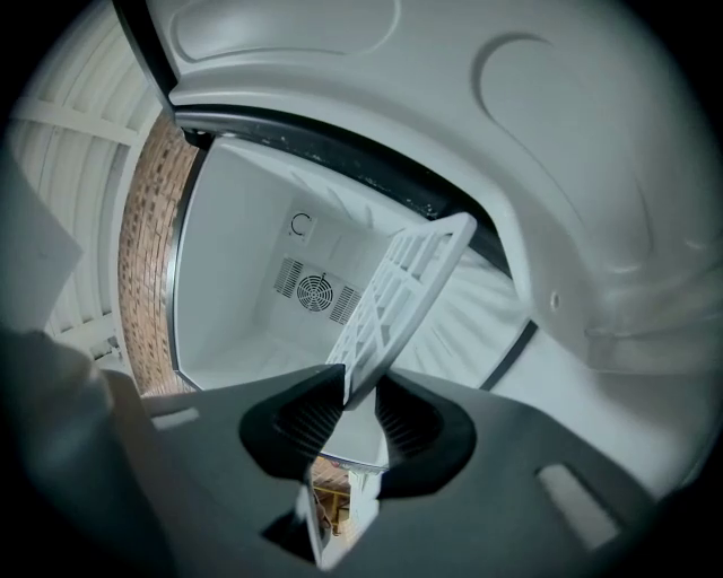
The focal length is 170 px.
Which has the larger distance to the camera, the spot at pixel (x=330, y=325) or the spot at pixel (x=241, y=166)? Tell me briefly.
The spot at pixel (x=330, y=325) is the more distant one.
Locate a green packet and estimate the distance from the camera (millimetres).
I can't tell, because I don't see any green packet.
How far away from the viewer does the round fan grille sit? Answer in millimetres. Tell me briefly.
Roughly 366mm from the viewpoint.
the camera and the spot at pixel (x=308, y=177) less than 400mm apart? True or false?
True
